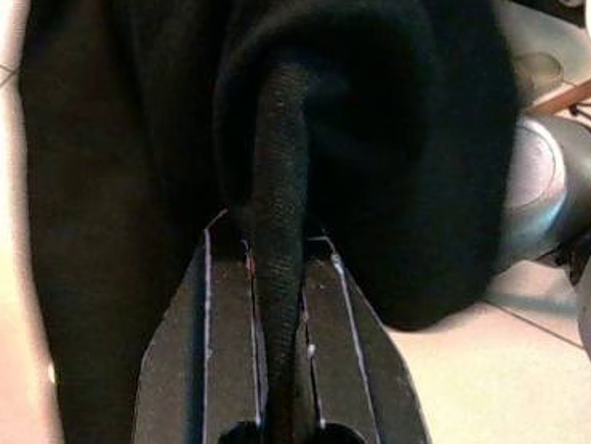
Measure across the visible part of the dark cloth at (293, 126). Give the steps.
Physical span ≈ 10.4 cm
Edge pixels: (29, 147), (514, 110)
Span in pixels = √((514 - 29)² + (147 - 110)²) = 486 px
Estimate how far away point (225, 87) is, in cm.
9.4
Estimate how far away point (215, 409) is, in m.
0.07
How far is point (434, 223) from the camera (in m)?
0.11
